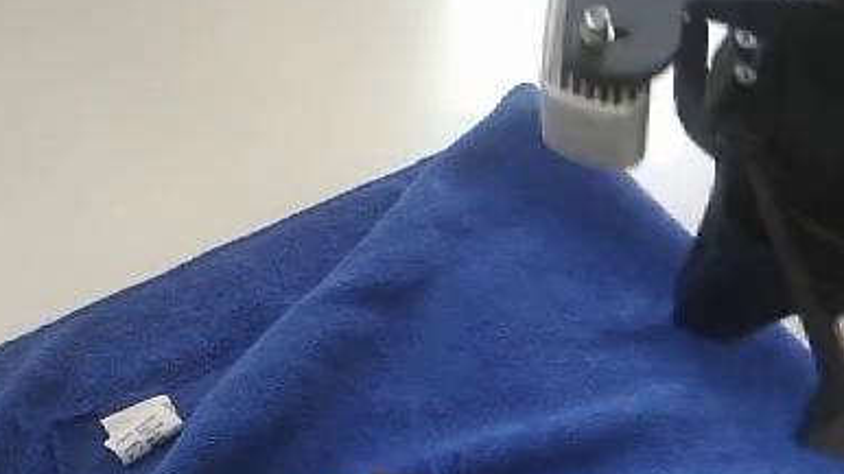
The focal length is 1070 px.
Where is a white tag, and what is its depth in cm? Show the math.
Location: (141, 427)
Edges: (105, 447), (175, 412)
Size in the image = √((175 − 105)² + (447 − 412)²) = 78 px
True size ≈ 2.8 cm
Depth = focal length × true size ÷ size in the image = 1070 × 2.8 ÷ 78 = 38.4 cm
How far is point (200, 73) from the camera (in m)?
0.546
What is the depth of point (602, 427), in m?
0.399
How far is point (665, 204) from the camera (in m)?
0.474
